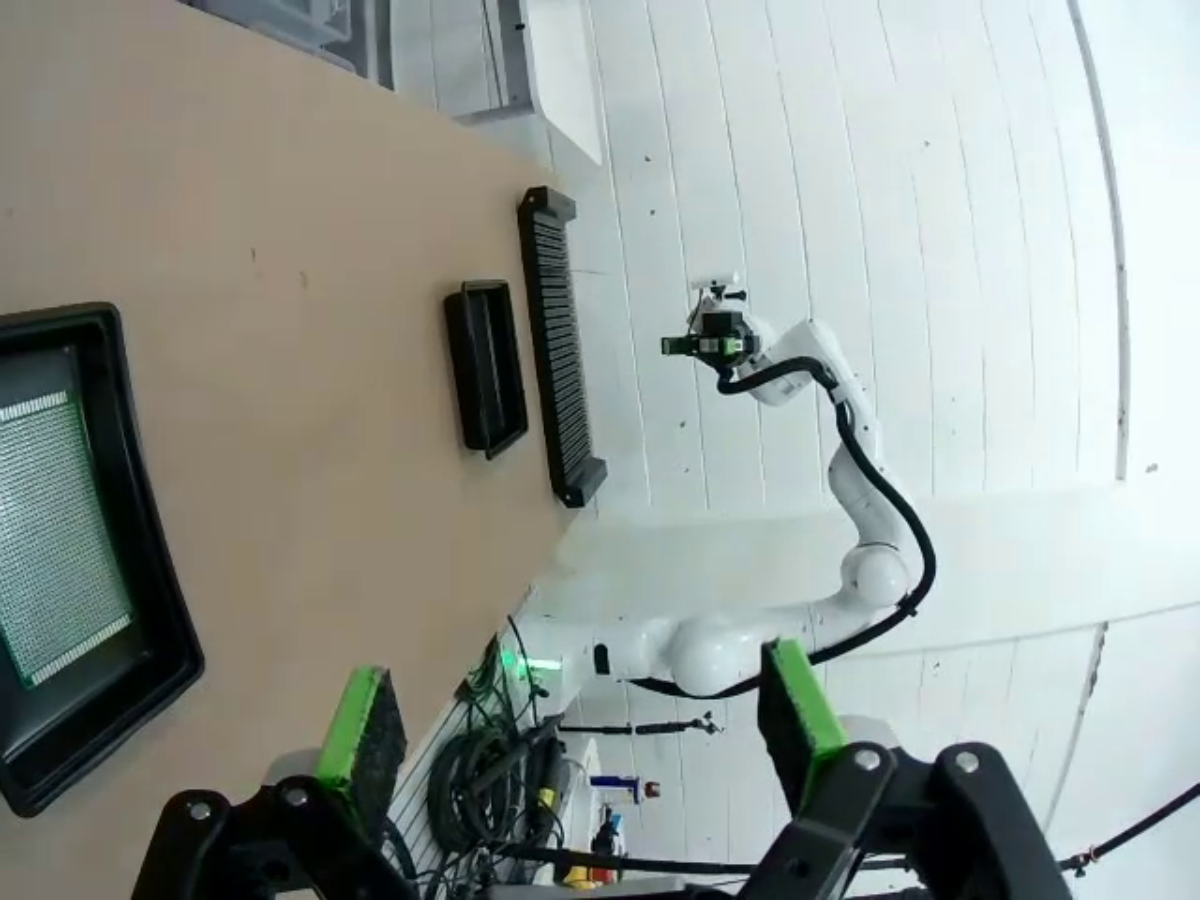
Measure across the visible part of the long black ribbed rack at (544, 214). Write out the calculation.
Actual size: about 47.7 cm
Edge pixels: (543, 189), (582, 505)
Size in pixels = sqrt((582 - 543)^2 + (505 - 189)^2) = 318 px
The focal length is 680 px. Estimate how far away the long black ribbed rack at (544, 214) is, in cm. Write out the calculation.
Distance = focal length * actual size / size in pixels = 680 * 47.7 / 318 = 102.0 cm
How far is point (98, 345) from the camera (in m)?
0.249
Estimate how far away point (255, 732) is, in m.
0.360
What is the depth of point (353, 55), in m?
1.865
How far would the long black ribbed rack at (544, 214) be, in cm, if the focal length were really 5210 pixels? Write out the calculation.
Distance = focal length * actual size / size in pixels = 5210 * 47.7 / 318 = 781.5 cm
